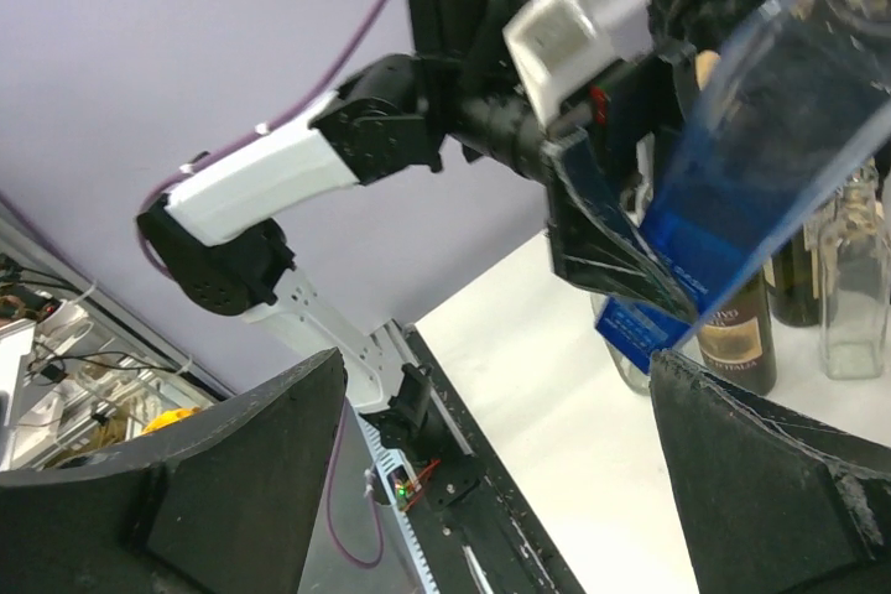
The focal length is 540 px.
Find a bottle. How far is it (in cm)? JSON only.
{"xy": [734, 337], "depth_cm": 52.1}
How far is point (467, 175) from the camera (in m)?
0.925
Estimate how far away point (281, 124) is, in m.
0.402
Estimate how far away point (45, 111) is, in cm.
62.3
